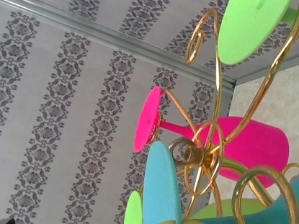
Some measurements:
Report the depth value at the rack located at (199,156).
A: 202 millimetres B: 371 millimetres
A
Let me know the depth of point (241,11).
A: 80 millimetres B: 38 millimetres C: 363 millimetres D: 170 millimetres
D
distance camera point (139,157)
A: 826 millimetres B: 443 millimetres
A
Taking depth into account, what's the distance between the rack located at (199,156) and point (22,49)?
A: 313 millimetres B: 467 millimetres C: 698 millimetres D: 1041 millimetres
C
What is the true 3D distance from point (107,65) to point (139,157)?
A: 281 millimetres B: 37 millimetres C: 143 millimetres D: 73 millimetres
A
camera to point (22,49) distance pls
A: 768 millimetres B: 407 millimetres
A
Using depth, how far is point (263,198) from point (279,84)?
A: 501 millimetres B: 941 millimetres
A
